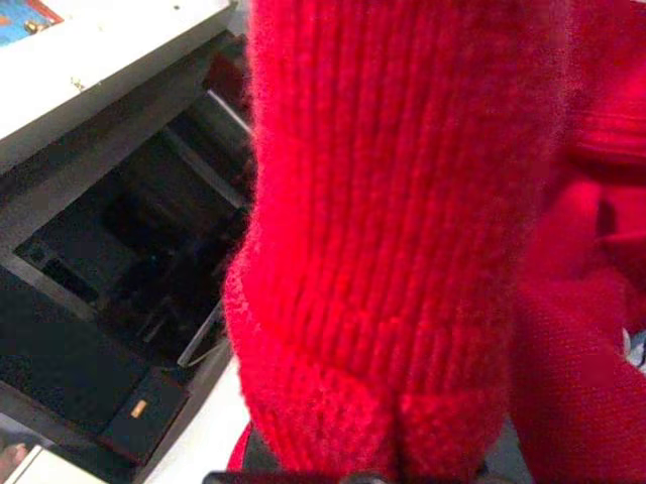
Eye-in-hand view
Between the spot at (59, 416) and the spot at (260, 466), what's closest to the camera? the spot at (260, 466)
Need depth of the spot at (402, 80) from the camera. roughly 7.4 cm
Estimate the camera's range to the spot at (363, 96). roughly 7.6 cm
